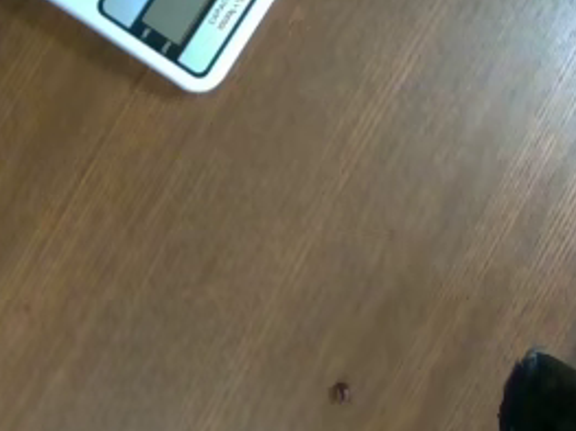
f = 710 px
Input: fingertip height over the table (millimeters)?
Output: 226 mm.
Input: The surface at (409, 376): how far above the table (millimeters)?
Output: 0 mm.
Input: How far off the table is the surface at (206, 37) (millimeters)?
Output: 16 mm.
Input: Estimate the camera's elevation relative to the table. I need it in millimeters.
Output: 322 mm.
